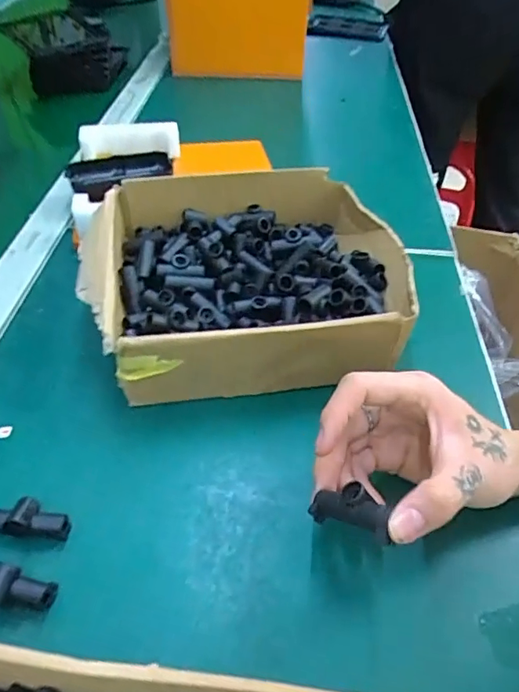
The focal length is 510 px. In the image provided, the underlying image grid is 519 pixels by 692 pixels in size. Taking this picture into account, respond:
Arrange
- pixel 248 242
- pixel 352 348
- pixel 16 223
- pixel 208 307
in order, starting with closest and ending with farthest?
pixel 352 348 → pixel 208 307 → pixel 248 242 → pixel 16 223

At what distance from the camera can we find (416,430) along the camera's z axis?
310 millimetres

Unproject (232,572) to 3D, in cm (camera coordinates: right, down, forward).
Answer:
(-1.6, 13.2, 29.6)

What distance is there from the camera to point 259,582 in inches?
11.57

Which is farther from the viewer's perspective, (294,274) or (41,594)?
(294,274)

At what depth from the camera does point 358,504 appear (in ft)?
0.827

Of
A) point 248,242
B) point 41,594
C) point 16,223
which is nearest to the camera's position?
point 41,594

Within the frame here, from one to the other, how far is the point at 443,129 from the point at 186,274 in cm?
99.5

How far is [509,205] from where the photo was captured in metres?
1.161

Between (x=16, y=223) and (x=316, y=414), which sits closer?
(x=316, y=414)

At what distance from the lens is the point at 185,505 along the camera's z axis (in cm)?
32.5

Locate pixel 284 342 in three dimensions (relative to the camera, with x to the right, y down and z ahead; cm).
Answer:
(1.7, -0.2, 33.8)

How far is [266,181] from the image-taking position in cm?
48.1

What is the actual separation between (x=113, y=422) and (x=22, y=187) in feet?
3.622

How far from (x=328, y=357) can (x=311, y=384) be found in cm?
3.2

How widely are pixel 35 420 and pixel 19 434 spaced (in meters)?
0.015

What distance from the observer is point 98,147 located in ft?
2.010

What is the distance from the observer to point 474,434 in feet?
0.912

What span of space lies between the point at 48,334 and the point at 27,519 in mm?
179

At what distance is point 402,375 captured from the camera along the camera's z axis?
0.289m

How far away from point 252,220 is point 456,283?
230 millimetres

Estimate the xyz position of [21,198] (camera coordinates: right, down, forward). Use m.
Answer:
(-0.602, -0.374, 1.283)

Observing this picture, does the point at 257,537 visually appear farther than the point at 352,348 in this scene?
No
